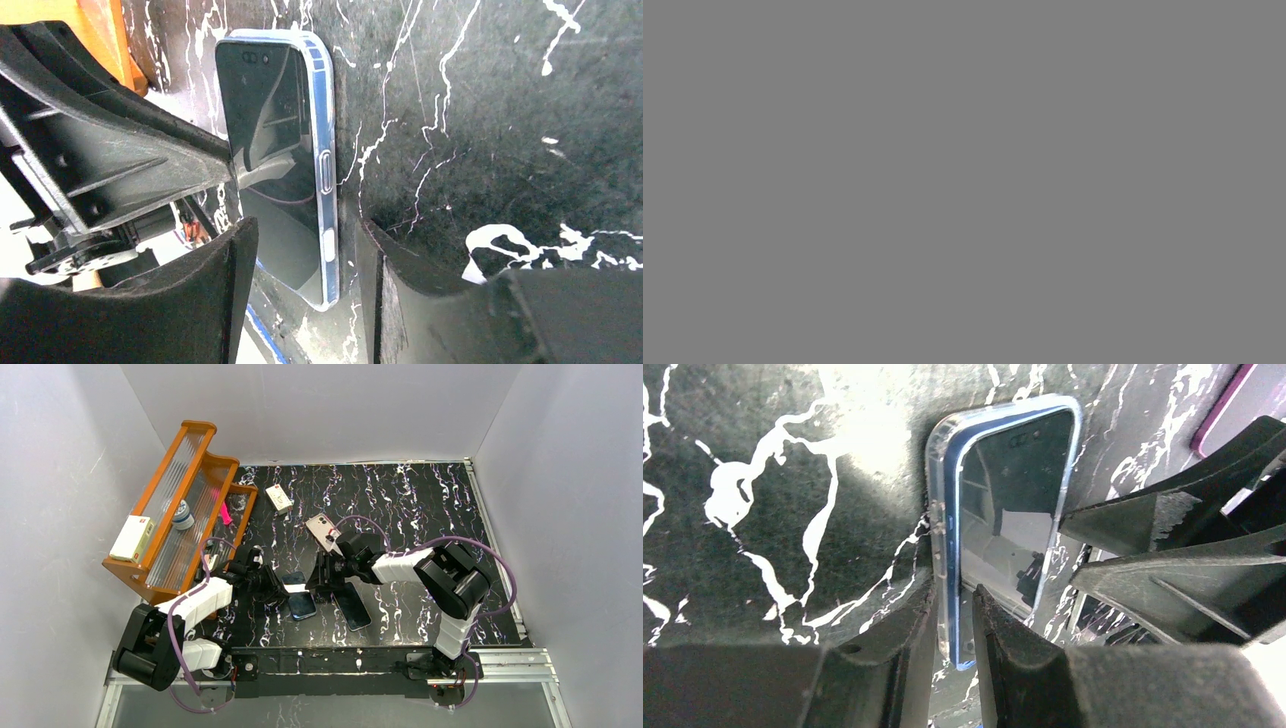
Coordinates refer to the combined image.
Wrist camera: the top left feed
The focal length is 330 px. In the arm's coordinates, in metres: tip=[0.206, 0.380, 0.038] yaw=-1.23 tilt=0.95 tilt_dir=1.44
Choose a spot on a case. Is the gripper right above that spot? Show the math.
Case: at (327, 152)
Where the gripper would land: (322, 216)
Offset right in the picture ≈ 0.000 m
Offset up in the picture ≈ 0.032 m
Picture right, in the arm's axes = (cos(yaw), sin(yaw)) = (cos(-1.23), sin(-1.23)) = (0.334, -0.942)
Picture up, in the arm's axes = (-sin(yaw), cos(yaw)) = (0.942, 0.334)
Move = offset right × picture right + offset up × picture up = 0.000 × (0.334, -0.942) + 0.032 × (0.942, 0.334) = (0.030, 0.011) m
New position = tip + move = (0.206, 0.380) + (0.030, 0.011) = (0.236, 0.391) m
Length of the move = √(0.030² + 0.011²) = 0.032 m
Lined up (within 0.02 m)? 0.032 ≥ 0.02, so no
